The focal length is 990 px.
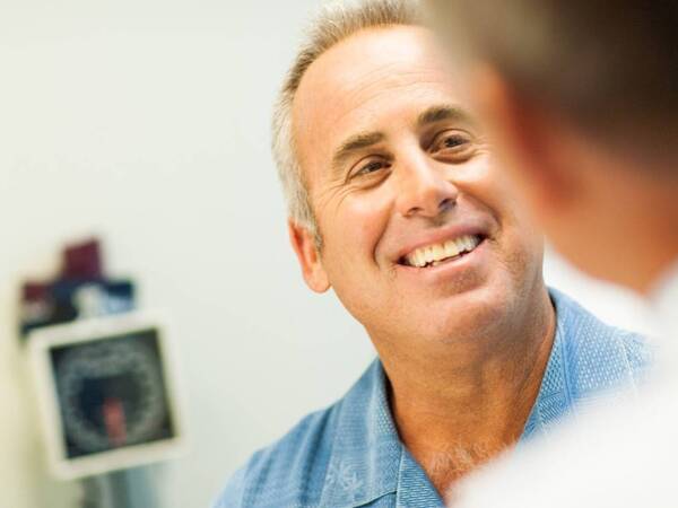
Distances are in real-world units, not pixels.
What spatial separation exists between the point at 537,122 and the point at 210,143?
218 centimetres

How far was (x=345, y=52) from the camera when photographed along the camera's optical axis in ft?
4.49

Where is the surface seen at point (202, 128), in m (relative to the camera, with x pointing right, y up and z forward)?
(-0.36, 0.33, 2.59)

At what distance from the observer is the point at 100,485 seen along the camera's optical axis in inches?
92.9

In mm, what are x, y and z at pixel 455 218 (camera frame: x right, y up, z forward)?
(142, 43, 1200)

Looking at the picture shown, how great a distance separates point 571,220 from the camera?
468mm

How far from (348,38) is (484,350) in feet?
1.60

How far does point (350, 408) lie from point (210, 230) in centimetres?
124

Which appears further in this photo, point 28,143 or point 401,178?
point 28,143

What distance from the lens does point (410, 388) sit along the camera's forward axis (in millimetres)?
1323

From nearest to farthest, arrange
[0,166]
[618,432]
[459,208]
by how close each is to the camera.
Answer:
[618,432] < [459,208] < [0,166]

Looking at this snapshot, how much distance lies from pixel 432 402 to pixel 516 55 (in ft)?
2.96

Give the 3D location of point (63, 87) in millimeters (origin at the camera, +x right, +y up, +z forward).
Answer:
(-696, 422, 2502)

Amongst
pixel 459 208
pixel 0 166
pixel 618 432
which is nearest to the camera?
pixel 618 432

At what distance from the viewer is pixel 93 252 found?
243 cm

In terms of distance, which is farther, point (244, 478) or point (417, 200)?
point (244, 478)

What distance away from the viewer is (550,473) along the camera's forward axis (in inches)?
18.0

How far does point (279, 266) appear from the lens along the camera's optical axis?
2602 millimetres

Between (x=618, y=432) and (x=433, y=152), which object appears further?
(x=433, y=152)

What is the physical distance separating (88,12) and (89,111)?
0.26m

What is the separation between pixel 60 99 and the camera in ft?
8.20

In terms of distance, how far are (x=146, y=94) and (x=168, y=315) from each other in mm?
575

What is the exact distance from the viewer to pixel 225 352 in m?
2.56
